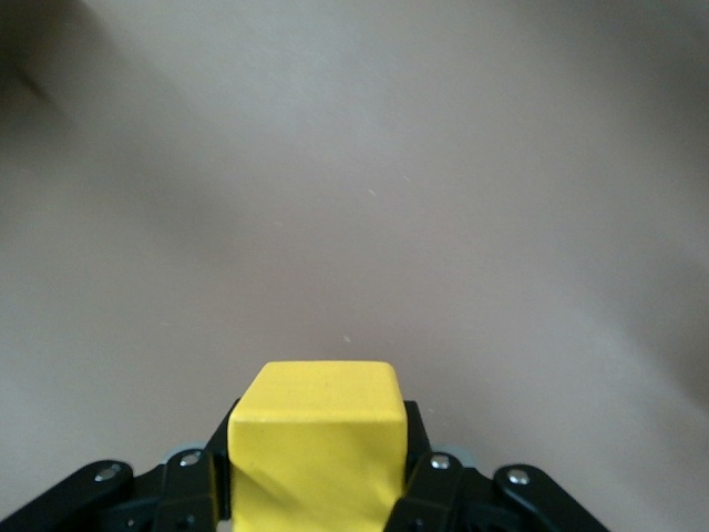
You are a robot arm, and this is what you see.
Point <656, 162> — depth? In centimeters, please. 38.2
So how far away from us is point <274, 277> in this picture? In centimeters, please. 42.2
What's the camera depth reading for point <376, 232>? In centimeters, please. 41.0
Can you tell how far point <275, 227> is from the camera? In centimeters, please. 41.7
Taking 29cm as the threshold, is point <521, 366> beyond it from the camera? yes
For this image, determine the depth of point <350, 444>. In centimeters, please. 10.8
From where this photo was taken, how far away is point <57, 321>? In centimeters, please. 44.7
